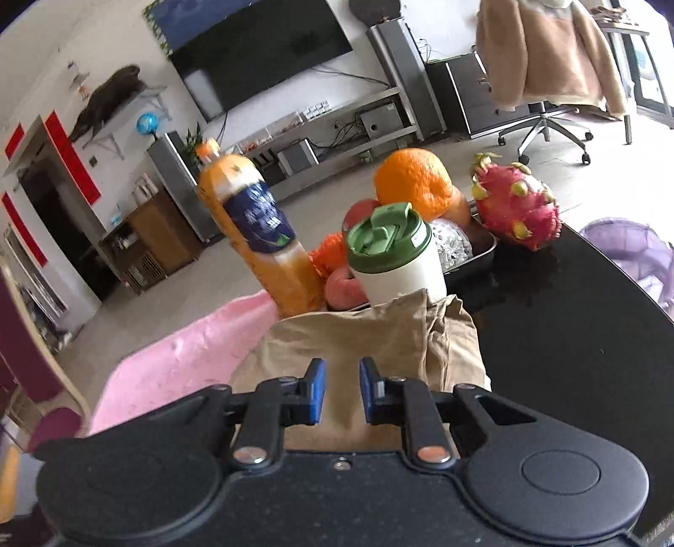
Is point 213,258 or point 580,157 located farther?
point 213,258

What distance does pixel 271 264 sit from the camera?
0.408 meters

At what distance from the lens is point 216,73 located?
1652mm

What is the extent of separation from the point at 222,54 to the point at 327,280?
214.5cm

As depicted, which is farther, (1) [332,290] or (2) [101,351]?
(2) [101,351]

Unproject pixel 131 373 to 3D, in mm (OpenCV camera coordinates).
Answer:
(-461, 179, 546)

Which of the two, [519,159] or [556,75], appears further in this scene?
[519,159]

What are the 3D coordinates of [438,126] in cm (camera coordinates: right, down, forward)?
(65.6, -115.1, 190.5)

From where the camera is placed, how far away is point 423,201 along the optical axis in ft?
1.084

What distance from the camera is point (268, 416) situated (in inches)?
2.75

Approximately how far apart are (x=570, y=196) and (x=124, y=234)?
2897 millimetres

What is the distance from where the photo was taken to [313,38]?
157.6 centimetres

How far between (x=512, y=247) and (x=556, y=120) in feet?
4.721

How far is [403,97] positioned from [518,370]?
200.2cm

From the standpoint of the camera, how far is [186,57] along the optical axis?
1.533 meters

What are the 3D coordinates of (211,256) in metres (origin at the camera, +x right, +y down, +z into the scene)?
(-0.961, -0.244, 2.103)

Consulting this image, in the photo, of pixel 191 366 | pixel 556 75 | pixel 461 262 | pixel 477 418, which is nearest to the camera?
pixel 477 418

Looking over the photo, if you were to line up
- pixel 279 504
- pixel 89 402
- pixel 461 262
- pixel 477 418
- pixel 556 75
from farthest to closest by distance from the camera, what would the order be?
pixel 89 402, pixel 556 75, pixel 461 262, pixel 477 418, pixel 279 504

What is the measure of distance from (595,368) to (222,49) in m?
2.426

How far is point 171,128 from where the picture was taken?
187.9 cm

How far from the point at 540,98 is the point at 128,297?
3368 mm

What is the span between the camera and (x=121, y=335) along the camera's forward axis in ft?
6.248

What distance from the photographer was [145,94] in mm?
1538
